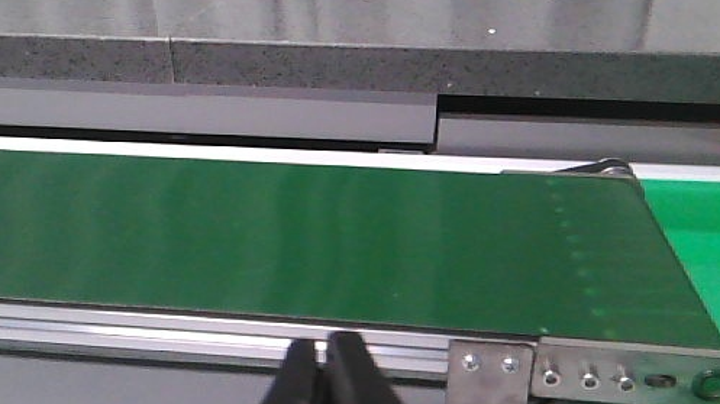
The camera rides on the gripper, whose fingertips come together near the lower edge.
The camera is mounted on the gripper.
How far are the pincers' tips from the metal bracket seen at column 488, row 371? 19.7 cm, roughly.
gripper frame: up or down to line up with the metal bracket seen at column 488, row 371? The gripper should go down.
